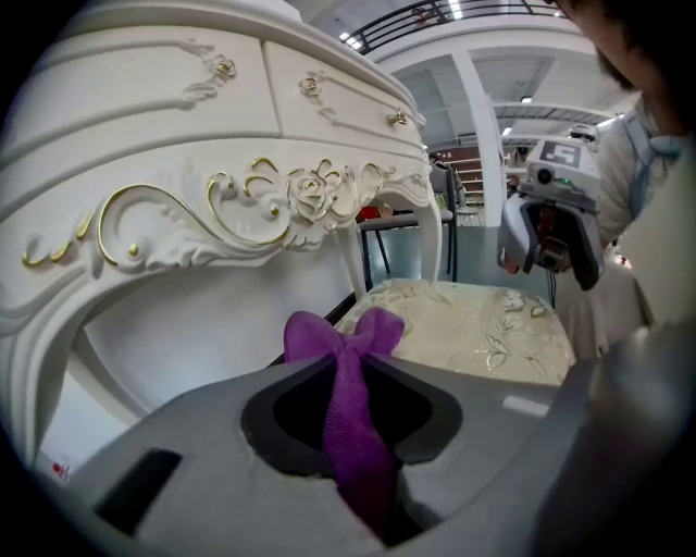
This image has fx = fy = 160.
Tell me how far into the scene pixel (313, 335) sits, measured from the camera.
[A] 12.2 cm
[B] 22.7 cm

[A]

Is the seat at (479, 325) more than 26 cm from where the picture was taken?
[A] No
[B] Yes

[A]

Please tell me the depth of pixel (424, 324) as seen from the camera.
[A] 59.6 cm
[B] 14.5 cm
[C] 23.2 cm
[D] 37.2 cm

[B]

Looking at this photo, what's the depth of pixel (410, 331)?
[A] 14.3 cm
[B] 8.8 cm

[A]

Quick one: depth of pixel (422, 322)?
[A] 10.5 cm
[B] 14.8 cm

[B]

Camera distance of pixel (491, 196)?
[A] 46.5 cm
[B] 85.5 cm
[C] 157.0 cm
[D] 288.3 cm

[C]

